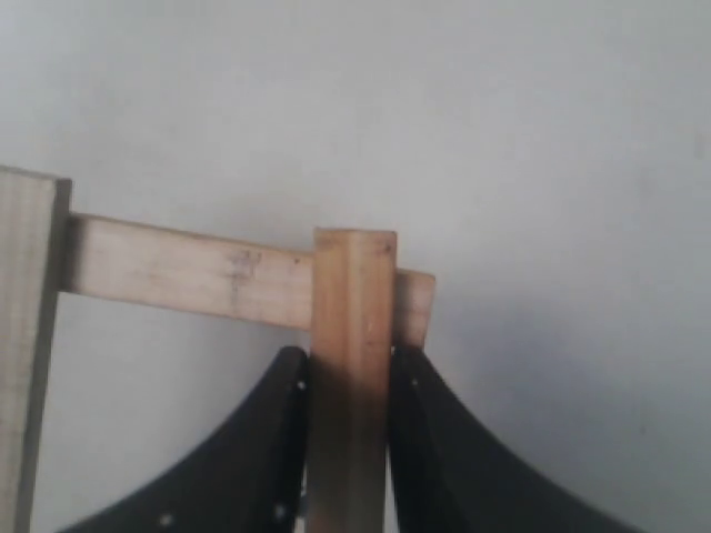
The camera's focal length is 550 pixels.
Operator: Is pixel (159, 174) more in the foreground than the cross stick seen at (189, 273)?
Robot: no
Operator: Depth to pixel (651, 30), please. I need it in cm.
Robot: 21.9 cm
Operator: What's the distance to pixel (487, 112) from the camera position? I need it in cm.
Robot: 21.5 cm
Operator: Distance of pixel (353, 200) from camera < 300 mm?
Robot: yes
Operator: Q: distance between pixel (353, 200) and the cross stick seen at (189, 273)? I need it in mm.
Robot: 108 mm
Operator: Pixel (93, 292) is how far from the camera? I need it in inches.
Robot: 4.4 in
